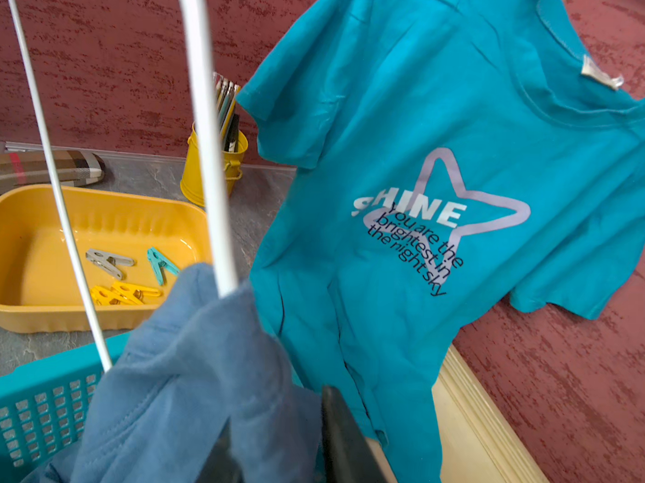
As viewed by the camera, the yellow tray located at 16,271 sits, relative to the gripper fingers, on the left.
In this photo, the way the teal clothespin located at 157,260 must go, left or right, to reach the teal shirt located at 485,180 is right.
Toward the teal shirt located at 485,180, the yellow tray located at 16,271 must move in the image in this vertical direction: up.
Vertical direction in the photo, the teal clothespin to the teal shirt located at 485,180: up.
